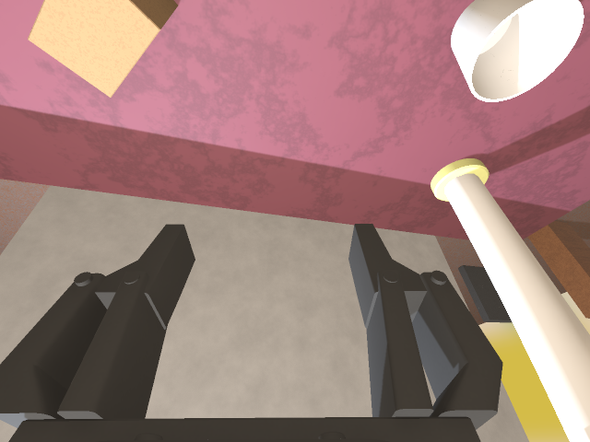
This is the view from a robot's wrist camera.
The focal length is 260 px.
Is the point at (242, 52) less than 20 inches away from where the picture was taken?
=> Yep.
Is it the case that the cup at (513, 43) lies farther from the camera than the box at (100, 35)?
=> Yep.
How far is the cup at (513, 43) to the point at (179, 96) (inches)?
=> 15.5
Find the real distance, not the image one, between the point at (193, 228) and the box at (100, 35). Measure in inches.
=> 21.2
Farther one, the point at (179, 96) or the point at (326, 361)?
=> point at (326, 361)
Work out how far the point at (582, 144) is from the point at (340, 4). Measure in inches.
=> 18.5
